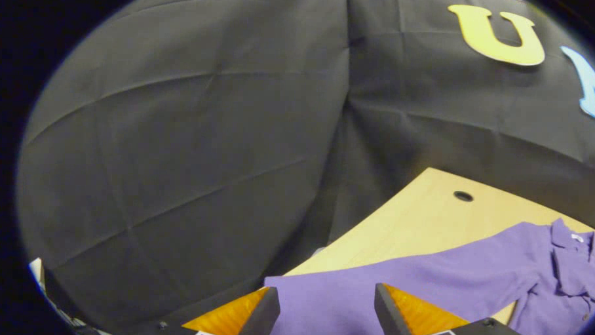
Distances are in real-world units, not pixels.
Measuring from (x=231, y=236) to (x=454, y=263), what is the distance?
687 mm

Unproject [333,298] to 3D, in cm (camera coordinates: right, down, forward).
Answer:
(3.7, 16.8, 19.2)

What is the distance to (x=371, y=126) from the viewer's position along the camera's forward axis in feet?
2.739

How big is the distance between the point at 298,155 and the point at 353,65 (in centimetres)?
52.8

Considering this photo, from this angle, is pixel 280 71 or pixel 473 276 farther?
pixel 280 71

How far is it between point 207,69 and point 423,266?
74.2cm

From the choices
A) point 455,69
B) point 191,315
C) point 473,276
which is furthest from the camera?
point 191,315

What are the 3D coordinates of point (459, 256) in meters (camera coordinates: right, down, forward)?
(0.242, 0.145, 0.218)

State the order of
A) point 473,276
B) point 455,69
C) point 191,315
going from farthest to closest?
point 191,315 > point 455,69 > point 473,276

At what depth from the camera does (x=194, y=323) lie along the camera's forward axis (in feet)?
0.233

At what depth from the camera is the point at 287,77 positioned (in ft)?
2.325

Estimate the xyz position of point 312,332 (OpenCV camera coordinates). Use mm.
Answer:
(7, 186, 148)

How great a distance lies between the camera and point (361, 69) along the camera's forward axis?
78.9cm

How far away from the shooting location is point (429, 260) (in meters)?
0.222

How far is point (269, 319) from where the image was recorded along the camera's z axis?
10.5cm

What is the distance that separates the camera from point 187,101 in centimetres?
52.7

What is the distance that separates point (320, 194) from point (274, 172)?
0.294 metres

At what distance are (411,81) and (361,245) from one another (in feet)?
2.253

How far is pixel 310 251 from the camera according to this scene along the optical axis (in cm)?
98.6

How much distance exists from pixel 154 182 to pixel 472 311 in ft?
2.444

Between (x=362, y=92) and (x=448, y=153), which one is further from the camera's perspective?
(x=362, y=92)

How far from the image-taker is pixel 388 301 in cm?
9.5
